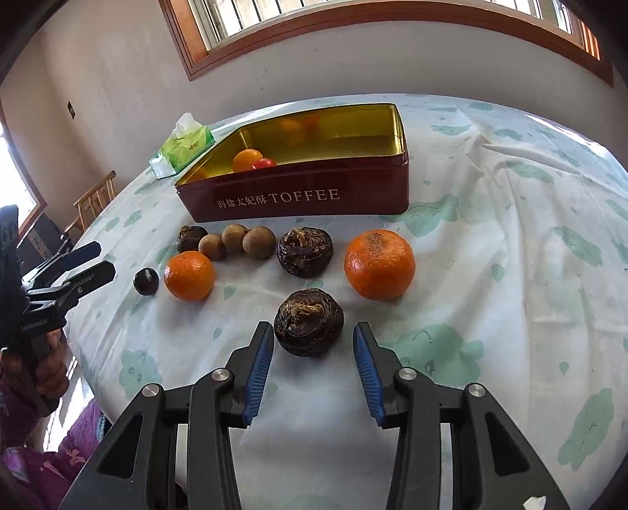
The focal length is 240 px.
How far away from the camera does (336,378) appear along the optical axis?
115 mm

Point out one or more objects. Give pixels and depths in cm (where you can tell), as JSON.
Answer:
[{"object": "larger tangerine", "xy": [380, 264], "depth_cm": 12.1}, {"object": "wooden chair", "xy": [96, 200]}, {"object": "dark red toffee tin", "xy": [298, 196], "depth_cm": 19.5}]

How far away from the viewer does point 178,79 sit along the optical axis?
2.257ft

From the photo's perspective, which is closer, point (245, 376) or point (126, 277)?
point (245, 376)

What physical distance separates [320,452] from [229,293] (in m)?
0.124

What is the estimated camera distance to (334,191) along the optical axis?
0.598 ft

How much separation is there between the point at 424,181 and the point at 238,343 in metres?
0.210

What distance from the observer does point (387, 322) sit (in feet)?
0.420

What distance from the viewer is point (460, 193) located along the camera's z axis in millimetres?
175

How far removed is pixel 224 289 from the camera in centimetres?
17.4

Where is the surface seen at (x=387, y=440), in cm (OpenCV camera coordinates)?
(3.5, 8.1, 8.7)

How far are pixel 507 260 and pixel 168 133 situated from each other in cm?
140.9

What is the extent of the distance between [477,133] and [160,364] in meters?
0.424

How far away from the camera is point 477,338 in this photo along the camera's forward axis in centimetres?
10.3

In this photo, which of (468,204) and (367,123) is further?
(367,123)

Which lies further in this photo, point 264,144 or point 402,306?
point 264,144

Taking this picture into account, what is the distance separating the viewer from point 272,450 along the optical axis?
0.314ft

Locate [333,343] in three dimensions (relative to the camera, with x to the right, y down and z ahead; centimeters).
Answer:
(1.1, 4.2, 12.8)
